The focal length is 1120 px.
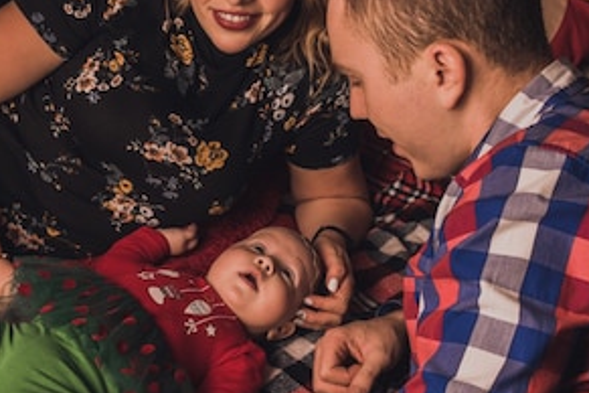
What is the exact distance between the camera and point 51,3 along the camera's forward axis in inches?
72.7

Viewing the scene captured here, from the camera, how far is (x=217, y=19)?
1.81 m

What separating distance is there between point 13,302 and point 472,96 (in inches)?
32.2

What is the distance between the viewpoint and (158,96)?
190 centimetres

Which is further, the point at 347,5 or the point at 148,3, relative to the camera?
the point at 148,3

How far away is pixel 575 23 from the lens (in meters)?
2.20

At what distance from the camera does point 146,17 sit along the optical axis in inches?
74.3

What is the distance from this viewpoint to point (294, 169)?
211 cm

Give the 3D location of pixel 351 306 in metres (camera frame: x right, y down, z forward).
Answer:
(0.10, 0.19, 2.00)

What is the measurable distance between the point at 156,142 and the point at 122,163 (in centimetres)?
8

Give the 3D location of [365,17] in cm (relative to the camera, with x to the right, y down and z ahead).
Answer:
(7, -19, 119)

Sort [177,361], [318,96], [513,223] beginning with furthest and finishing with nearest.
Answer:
[318,96], [177,361], [513,223]

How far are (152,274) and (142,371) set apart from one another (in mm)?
286

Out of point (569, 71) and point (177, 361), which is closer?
point (569, 71)

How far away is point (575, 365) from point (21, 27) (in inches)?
43.9

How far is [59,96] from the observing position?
195 centimetres

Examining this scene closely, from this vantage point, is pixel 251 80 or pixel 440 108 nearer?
pixel 440 108

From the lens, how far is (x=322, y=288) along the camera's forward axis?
6.41ft

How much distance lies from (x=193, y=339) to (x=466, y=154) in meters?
0.68

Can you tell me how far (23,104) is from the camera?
1.98m

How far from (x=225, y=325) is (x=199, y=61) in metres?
0.46

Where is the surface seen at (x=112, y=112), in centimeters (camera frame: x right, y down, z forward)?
(-31, -14, 191)

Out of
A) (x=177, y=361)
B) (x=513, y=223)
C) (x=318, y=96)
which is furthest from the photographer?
(x=318, y=96)
